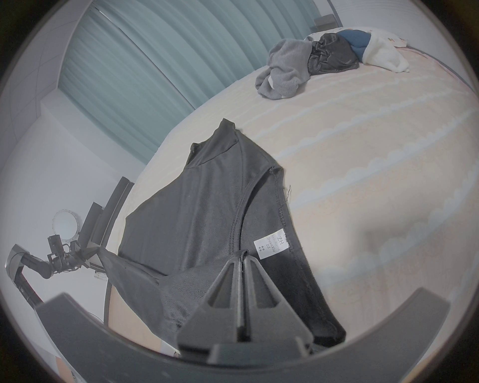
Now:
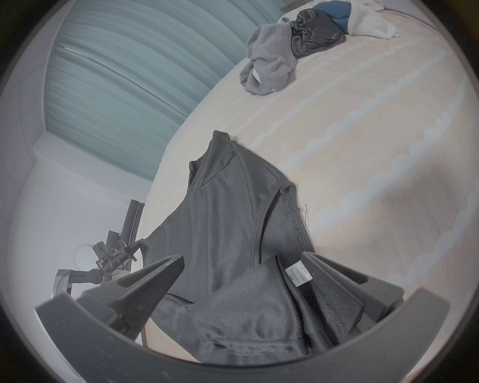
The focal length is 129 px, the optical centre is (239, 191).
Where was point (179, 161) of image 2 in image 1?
[179, 146]
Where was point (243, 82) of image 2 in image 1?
[257, 86]
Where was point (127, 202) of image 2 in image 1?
[118, 178]
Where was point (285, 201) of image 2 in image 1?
[273, 180]
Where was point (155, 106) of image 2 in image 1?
[168, 90]
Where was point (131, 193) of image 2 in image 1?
[124, 171]
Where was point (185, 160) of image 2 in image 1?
[187, 144]
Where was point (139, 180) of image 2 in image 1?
[134, 160]
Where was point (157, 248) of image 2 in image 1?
[140, 221]
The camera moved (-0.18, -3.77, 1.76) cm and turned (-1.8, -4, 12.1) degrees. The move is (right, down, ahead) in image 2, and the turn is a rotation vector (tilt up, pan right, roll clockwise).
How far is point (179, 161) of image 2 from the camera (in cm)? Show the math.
In image 1: (179, 146)
Lens distortion: too large to triangulate
Estimated depth ≈ 53.4 cm
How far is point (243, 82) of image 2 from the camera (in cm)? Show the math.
In image 1: (257, 86)
Lens distortion: too large to triangulate
Estimated depth ≈ 33.1 cm
